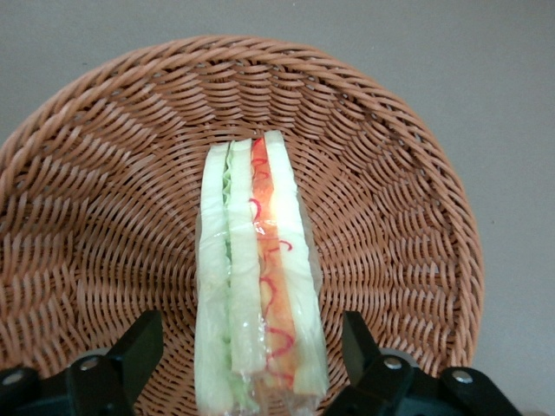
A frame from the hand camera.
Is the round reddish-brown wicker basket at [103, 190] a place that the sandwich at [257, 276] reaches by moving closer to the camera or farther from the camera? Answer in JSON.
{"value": "farther"}
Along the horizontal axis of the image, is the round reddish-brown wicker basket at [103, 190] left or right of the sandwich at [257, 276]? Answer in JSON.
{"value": "left"}
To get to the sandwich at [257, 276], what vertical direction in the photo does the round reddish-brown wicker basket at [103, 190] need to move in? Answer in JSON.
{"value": "down"}
